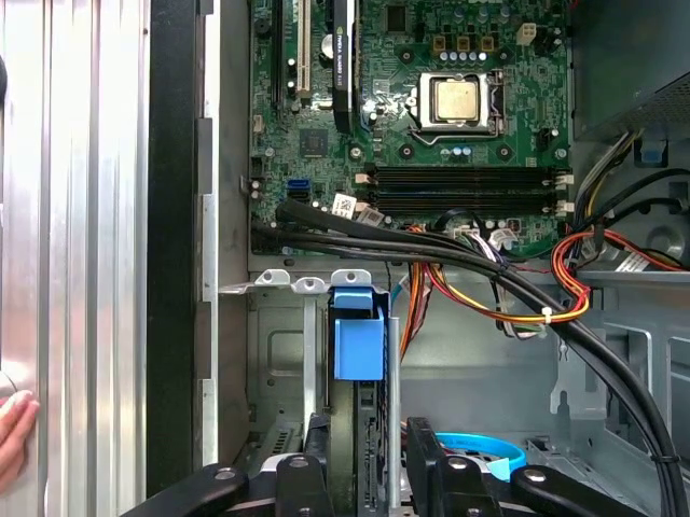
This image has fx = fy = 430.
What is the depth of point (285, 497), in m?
0.09
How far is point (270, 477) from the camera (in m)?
0.11
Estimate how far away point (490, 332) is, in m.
0.34
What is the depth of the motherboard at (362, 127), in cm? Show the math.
Physical size ≈ 24.4 cm
Opposite edges: (250, 127), (567, 127)
Apparent size = 567 - 250 = 317 px
Depth = focal length * physical size / apparent size = 430 * 24.4 / 317 = 33.1 cm
